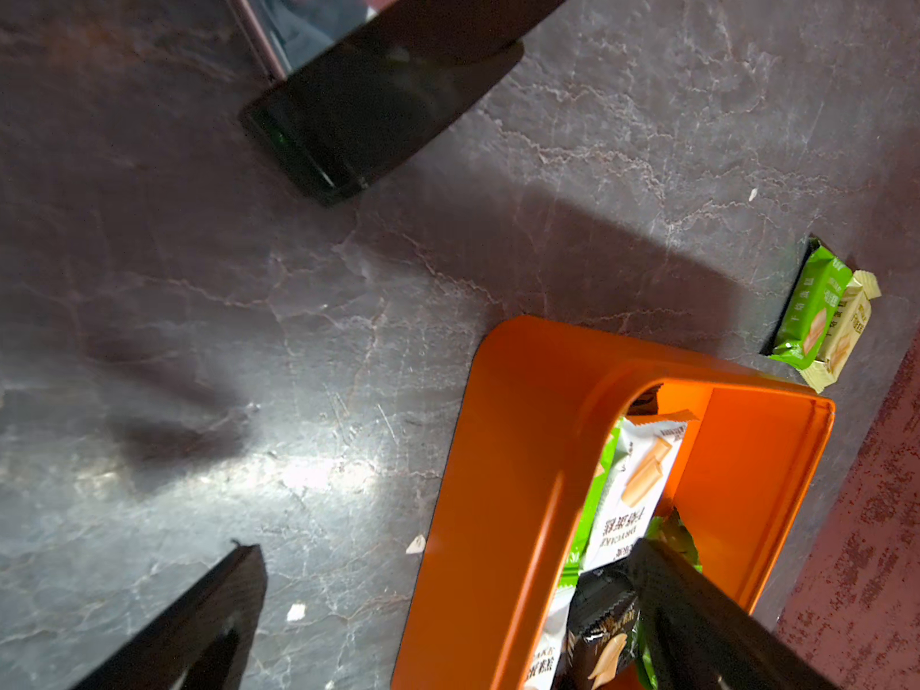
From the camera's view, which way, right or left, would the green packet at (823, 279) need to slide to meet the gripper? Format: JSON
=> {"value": "left"}
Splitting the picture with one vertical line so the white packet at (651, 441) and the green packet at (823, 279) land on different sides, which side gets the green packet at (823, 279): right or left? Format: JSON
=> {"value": "right"}
